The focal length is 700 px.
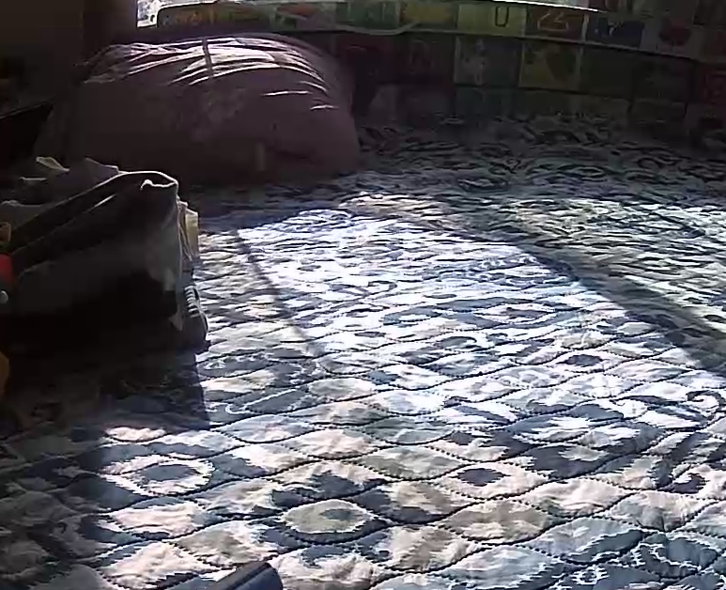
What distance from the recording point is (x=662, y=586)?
380mm

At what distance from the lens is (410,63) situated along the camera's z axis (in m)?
1.94

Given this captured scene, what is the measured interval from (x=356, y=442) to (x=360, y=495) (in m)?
0.07

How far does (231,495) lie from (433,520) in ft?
0.48

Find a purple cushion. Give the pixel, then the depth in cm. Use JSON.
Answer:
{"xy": [214, 102], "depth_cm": 142.7}

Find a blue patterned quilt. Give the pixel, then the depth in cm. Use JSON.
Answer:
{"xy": [469, 383], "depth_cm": 63.1}

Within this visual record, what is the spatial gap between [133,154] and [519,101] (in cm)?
111.8

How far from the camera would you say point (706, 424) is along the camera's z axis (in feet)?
1.80

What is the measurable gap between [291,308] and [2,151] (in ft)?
4.23

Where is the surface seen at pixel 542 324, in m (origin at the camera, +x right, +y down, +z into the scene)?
(0.195, 0.031, 0.747)

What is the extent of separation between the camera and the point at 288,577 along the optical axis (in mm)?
406

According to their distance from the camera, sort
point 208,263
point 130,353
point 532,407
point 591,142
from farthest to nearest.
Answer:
point 591,142 > point 208,263 > point 130,353 > point 532,407

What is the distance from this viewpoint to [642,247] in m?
1.04

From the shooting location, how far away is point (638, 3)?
180.2cm

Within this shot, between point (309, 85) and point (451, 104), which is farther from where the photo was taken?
point (451, 104)

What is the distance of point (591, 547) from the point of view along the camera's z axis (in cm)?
41.9

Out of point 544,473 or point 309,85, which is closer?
point 544,473

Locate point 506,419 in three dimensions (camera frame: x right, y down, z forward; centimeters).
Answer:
(12.0, 10.4, 57.1)

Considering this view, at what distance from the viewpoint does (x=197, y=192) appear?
57.05 inches
